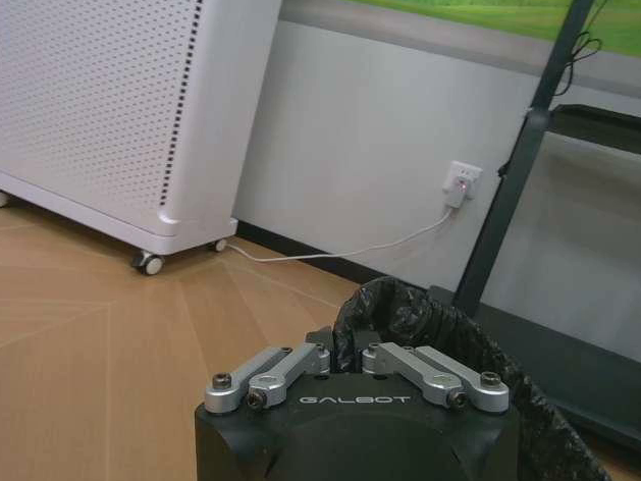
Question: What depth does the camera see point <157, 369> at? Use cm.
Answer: 61.8 centimeters

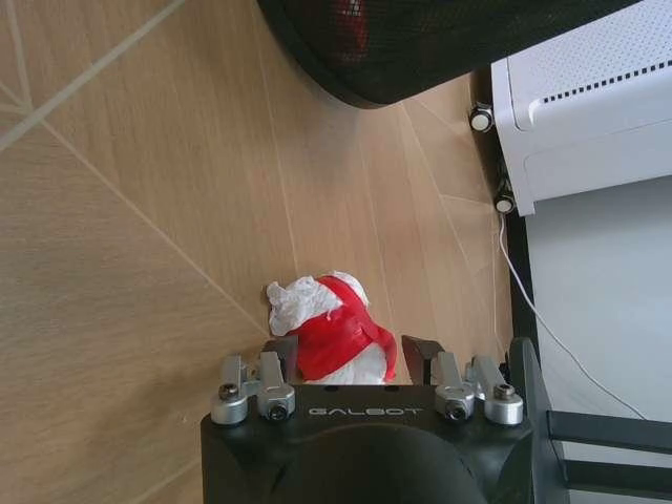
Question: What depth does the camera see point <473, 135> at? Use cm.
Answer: 102.9 centimeters

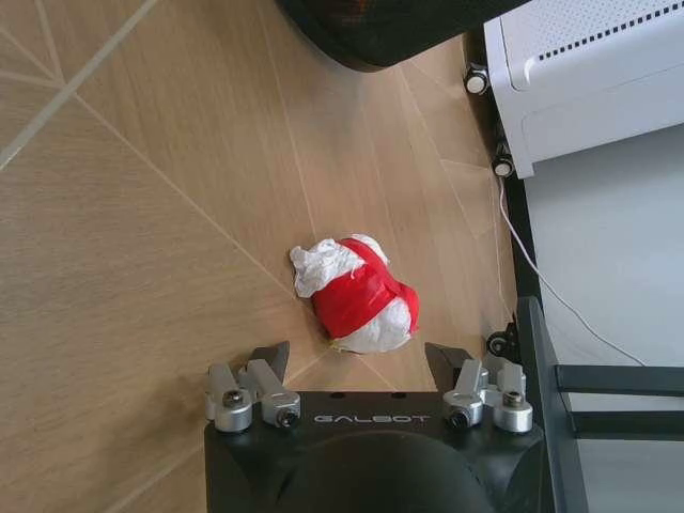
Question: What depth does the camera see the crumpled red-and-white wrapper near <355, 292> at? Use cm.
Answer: 24.1 centimeters

